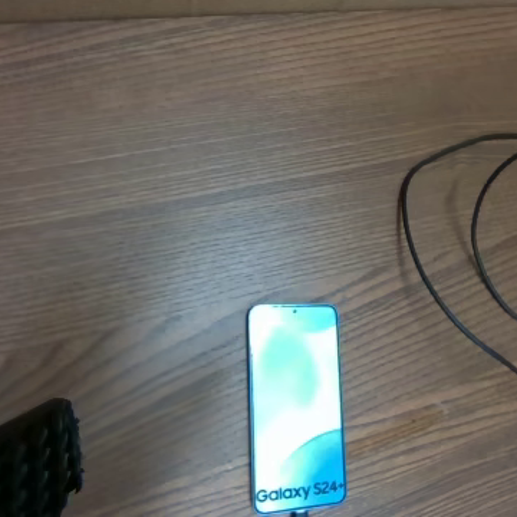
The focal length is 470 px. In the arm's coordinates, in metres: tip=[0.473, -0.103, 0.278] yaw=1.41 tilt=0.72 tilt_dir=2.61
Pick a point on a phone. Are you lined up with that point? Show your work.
Phone: at (295, 358)
Going straight down, the gripper lands at: (191, 374)
Error right in the image ~ 0.081 m
Error up in the image ~ 0.013 m
Image right, in the arm's axes = (cos(yaw), sin(yaw)) = (cos(1.41), sin(1.41)) = (0.160, 0.987)
Image up, in the arm's axes = (-sin(yaw), cos(yaw)) = (-0.987, 0.160)
Move = error right * image right + error up * image up = 0.081 * (0.160, 0.987) + 0.013 * (-0.987, 0.160) = (0.000, 0.082) m
New position = tip + move = (0.473, -0.103) + (0.000, 0.082) = (0.473, -0.021) m
Length of the move = sqrt(0.000**2 + 0.082**2) = 0.082 m
Lined up (within 0.02 m)? 0.082 >= 0.02, so no
